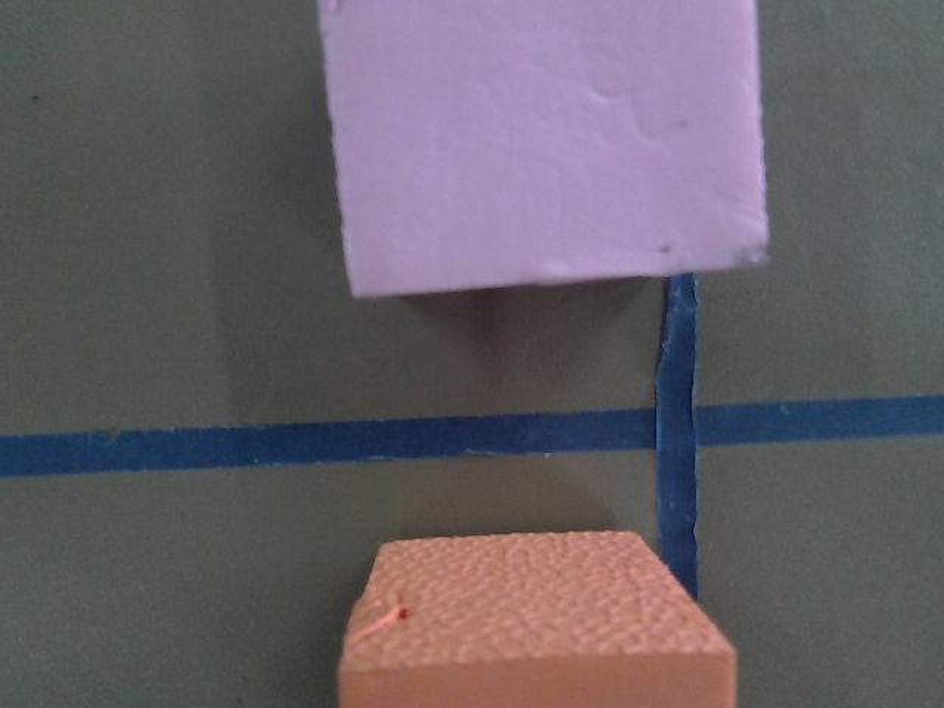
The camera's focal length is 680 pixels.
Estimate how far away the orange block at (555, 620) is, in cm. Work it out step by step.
Real span: about 5.8 cm
Edge pixels: (350, 620), (708, 620)
Span in the image = 708 - 350 = 358 px
Depth = focal length * real span / span in the image = 680 * 5.8 / 358 = 11.0 cm
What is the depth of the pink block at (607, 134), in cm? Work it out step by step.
Real span: about 6.2 cm
Edge pixels: (335, 149), (759, 127)
Span in the image = sqrt((759 - 335)^2 + (149 - 127)^2) = 425 px
Depth = focal length * real span / span in the image = 680 * 6.2 / 425 = 9.9 cm
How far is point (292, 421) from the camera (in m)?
0.162
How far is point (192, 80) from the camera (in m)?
0.155
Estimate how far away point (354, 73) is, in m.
0.098
